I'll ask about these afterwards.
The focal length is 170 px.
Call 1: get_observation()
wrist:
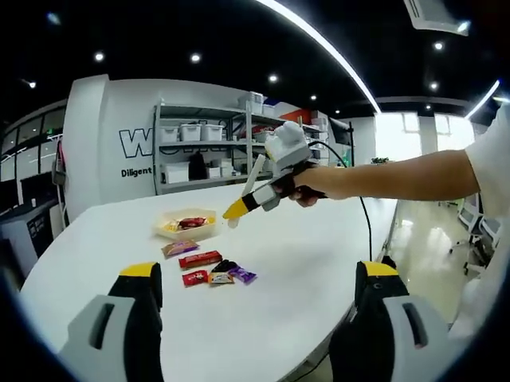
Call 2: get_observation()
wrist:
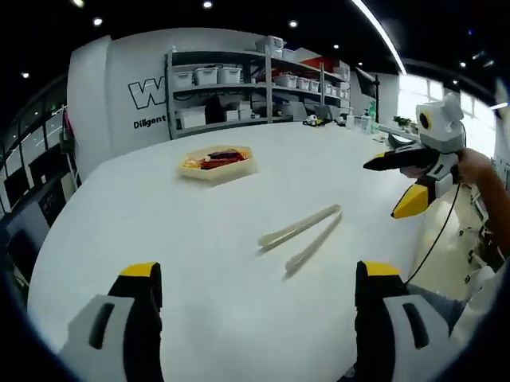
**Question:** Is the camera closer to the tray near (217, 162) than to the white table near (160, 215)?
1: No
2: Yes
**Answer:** 1

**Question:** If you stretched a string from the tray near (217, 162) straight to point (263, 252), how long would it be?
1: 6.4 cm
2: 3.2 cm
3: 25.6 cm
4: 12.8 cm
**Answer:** 3

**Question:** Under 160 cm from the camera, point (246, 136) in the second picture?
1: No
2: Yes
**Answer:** 2

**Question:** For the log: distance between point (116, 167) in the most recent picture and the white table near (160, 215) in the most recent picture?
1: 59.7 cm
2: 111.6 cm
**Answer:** 1

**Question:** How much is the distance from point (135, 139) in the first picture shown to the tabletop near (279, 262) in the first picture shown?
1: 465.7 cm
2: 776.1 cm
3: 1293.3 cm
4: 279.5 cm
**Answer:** 4

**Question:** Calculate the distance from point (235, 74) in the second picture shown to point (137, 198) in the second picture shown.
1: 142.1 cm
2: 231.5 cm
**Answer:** 2

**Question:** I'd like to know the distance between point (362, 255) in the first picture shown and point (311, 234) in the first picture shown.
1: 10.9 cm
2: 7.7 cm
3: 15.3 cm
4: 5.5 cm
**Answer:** 3

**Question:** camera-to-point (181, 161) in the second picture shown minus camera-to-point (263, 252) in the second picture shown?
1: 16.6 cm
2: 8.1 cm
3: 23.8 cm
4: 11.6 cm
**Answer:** 3

